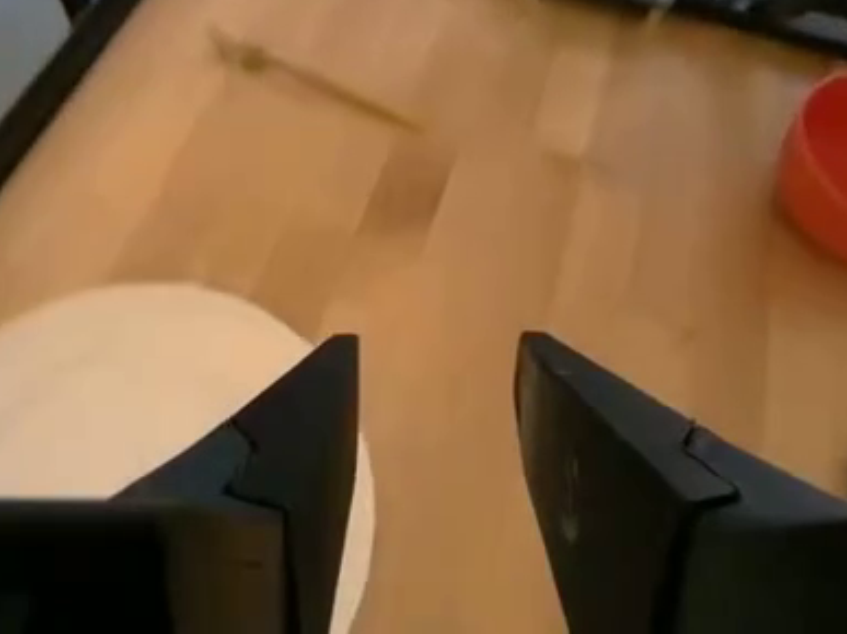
| L/R of the plate seen at (x=86, y=427) w.r.t. gripper | left |
| Image up/down needed from the tool axis for the plate seen at (x=86, y=427) | down |
| jaw tips to the plate seen at (x=86, y=427) forward along the approach axis (cm) | 25.1 |
